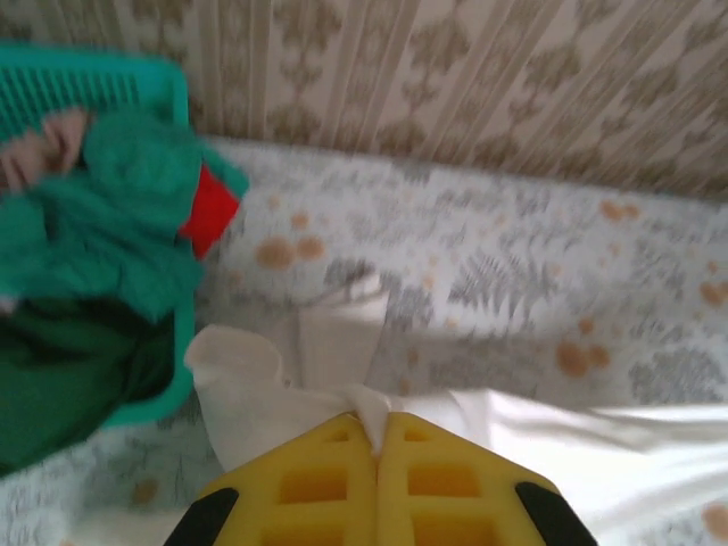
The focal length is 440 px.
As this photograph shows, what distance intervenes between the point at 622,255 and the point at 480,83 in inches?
12.52

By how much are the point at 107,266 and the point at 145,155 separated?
92 millimetres

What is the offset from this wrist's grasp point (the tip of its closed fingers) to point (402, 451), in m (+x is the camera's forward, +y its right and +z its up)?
(-0.020, 0.004, 0.005)

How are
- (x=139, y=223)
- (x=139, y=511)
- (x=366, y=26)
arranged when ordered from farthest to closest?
(x=366, y=26), (x=139, y=511), (x=139, y=223)

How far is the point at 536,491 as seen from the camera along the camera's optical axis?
0.202 feet

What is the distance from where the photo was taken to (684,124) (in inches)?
23.66

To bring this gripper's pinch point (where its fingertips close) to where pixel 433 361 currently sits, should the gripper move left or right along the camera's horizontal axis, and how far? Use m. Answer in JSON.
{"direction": "right", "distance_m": 0.069}

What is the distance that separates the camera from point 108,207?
0.997 feet

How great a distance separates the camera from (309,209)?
1.734 feet

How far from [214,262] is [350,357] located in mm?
176

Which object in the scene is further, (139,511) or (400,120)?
(400,120)

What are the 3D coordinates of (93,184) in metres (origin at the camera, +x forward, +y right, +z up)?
(0.310, -0.193, 0.063)

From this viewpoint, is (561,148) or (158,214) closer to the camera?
(158,214)

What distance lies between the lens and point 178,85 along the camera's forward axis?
1.369 ft

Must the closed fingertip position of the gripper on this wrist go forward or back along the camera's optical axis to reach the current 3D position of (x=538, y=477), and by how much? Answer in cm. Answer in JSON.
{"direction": "back", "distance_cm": 2.8}

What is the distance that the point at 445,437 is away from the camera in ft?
0.259

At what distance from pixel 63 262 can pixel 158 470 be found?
0.198 meters

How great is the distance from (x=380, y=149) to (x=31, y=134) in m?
0.392

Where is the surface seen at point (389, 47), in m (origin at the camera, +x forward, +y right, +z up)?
(0.469, 0.023, 0.241)

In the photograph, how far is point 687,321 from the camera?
59.4cm

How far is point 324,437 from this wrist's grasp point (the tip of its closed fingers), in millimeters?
18

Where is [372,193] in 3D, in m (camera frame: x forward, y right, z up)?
(0.562, 0.006, 0.101)

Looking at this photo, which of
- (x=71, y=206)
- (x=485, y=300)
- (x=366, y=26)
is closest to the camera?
(x=71, y=206)

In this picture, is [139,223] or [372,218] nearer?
[139,223]

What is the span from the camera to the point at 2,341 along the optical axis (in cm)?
25.8

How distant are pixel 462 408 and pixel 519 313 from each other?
1.083 feet

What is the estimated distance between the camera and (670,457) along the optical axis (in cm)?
28.0
